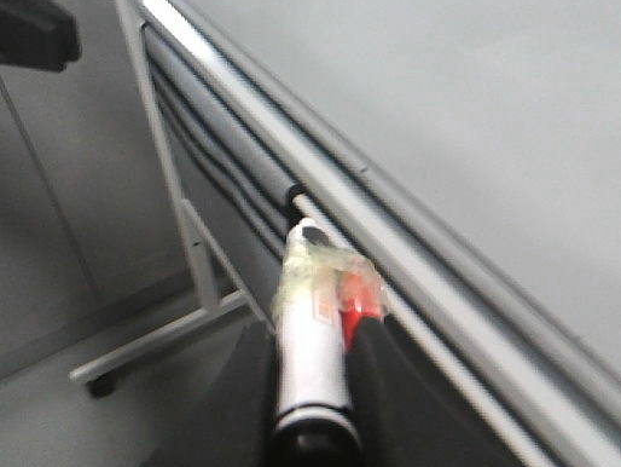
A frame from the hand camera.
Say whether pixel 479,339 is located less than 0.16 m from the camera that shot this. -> no
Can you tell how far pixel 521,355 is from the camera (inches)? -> 12.1 in
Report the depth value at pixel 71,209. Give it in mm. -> 1072 mm
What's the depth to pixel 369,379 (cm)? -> 9.0 cm
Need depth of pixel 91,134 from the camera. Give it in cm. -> 98.5 cm
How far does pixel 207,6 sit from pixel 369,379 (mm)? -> 476 mm
